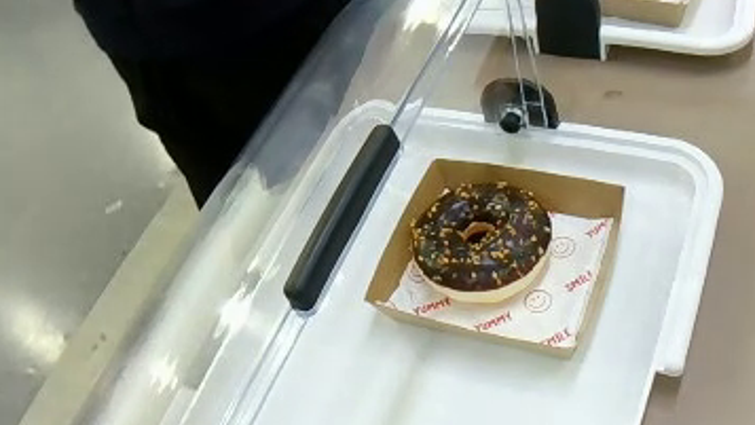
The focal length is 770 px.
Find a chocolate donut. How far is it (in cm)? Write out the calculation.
Pixel: (483, 237)
Edge pixels: (413, 242), (548, 242)
Apparent size = 548 - 413 = 135 px
Real size: about 8.8 cm
Depth = focal length * real size / apparent size = 770 * 8.8 / 135 = 50.2 cm
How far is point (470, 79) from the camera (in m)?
0.631
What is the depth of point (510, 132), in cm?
53.7
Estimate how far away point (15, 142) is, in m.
2.377
